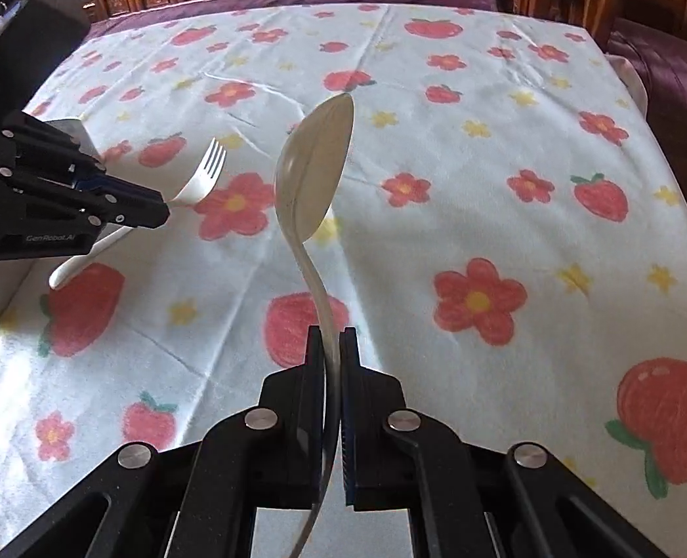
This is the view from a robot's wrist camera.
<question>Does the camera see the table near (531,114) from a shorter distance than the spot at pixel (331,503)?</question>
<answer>no</answer>
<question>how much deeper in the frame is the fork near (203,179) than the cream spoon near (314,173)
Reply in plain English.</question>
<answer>The front-to-back separation from the cream spoon near (314,173) back to the fork near (203,179) is 109 millimeters.</answer>
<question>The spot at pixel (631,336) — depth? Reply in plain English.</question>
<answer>The range from the camera to the spot at pixel (631,336) is 193 millimeters.</answer>
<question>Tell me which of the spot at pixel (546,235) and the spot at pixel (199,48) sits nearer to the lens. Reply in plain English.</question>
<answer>When the spot at pixel (546,235) and the spot at pixel (199,48) are compared by distance to the camera, the closer is the spot at pixel (546,235).</answer>
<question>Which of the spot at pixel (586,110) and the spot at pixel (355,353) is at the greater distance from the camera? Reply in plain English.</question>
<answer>From the camera's viewpoint, the farther of the spot at pixel (586,110) and the spot at pixel (355,353) is the spot at pixel (586,110).</answer>
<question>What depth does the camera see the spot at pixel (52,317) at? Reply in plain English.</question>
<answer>From the lens, the spot at pixel (52,317) is about 237 millimeters away.</answer>
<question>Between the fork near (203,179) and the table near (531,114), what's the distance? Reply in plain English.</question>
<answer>The straight-line distance between the fork near (203,179) and the table near (531,114) is 289 millimeters.</answer>
